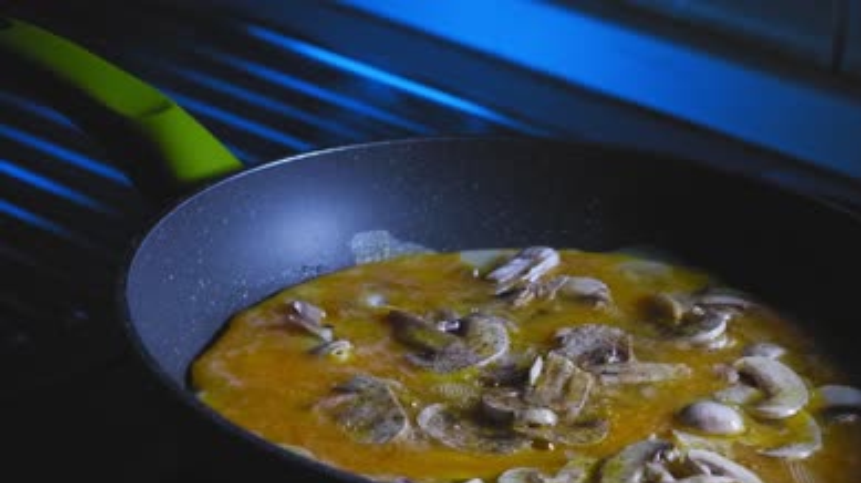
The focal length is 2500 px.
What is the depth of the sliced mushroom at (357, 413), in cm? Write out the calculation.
Opposite edges: (319, 408), (405, 409)
True size ~ 3.0 cm
Size in the image = sqrt((405 - 319)**2 + (409 - 408)**2) = 86 px
Distance from the camera = focal length * true size / size in the image = 2500 * 3.0 / 86 = 87.2 cm
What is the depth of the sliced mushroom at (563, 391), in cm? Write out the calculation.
Opposite edges: (531, 374), (587, 402)
True size ~ 2.2 cm
Size in the image = sqrt((587 - 531)**2 + (402 - 374)**2) = 63 px
Distance from the camera = focal length * true size / size in the image = 2500 * 2.2 / 63 = 87.3 cm
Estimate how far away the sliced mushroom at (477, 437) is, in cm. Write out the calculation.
Opposite edges: (420, 409), (519, 450)
True size ~ 3.6 cm
Size in the image = sqrt((519 - 420)**2 + (450 - 409)**2) = 107 px
Distance from the camera = focal length * true size / size in the image = 2500 * 3.6 / 107 = 84.1 cm
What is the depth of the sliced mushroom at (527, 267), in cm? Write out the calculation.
Opposite edges: (495, 293), (557, 251)
True size ~ 2.9 cm
Size in the image = sqrt((557 - 495)**2 + (293 - 251)**2) = 75 px
Distance from the camera = focal length * true size / size in the image = 2500 * 2.9 / 75 = 96.7 cm
